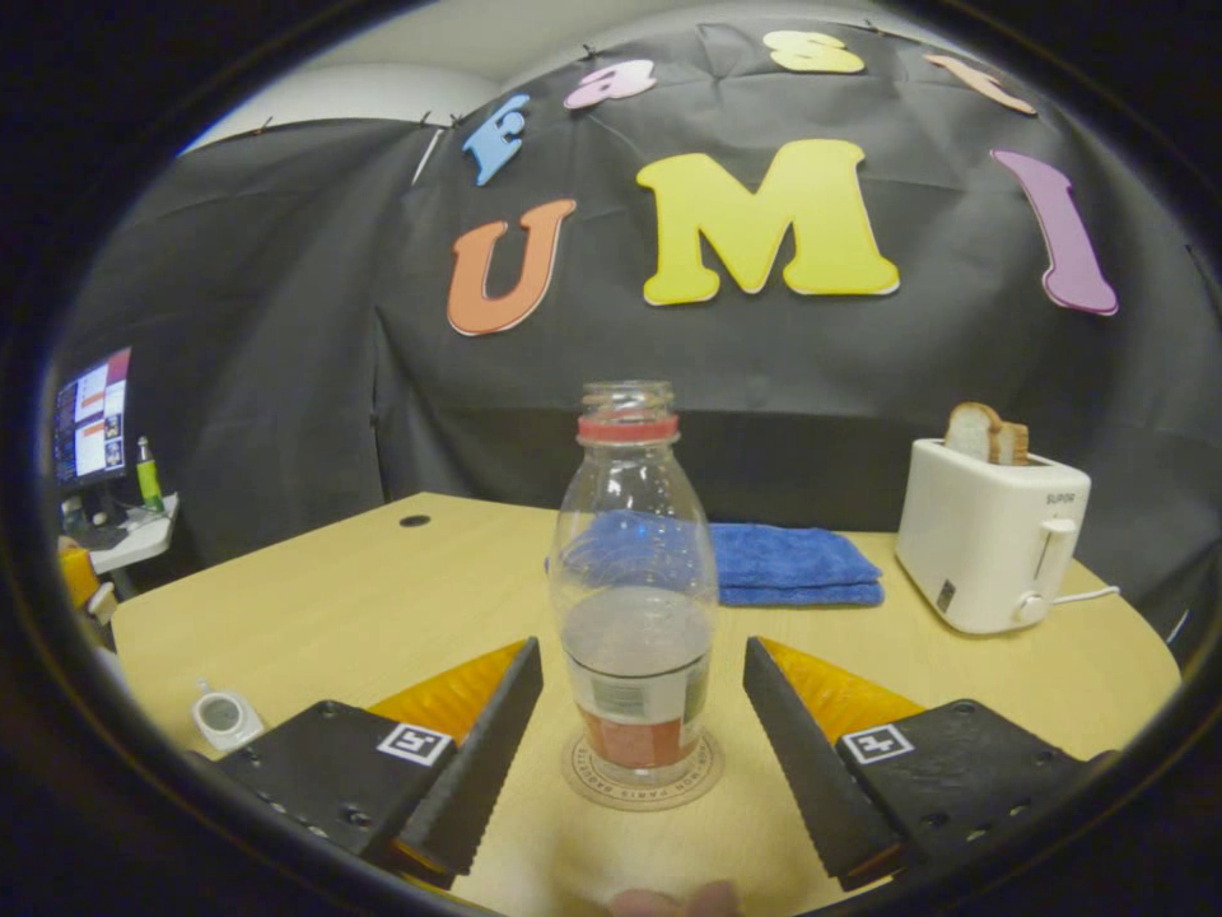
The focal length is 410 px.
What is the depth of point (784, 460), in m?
0.498
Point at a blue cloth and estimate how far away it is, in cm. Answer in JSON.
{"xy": [782, 564], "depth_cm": 38.6}
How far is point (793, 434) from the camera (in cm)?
48.1
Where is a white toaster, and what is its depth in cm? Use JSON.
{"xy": [992, 520], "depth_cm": 22.6}
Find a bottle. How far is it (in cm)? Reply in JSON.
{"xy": [629, 558], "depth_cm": 11.3}
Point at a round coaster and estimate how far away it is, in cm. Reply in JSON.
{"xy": [578, 749], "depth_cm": 18.7}
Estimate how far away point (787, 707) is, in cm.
9.1
